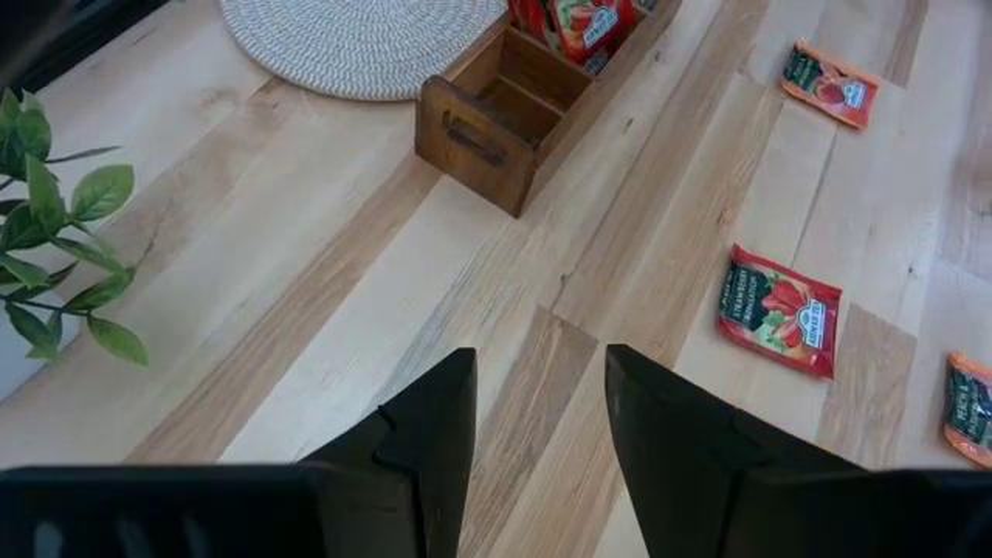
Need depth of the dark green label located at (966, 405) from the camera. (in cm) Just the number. 29.9
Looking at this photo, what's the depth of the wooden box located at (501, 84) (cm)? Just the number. 33.5
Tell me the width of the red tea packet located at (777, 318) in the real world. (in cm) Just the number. 7.4
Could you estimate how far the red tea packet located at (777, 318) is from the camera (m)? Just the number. 0.302
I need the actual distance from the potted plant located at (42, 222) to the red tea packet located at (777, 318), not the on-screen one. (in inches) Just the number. 14.1
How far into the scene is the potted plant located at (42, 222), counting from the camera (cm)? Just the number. 17.9
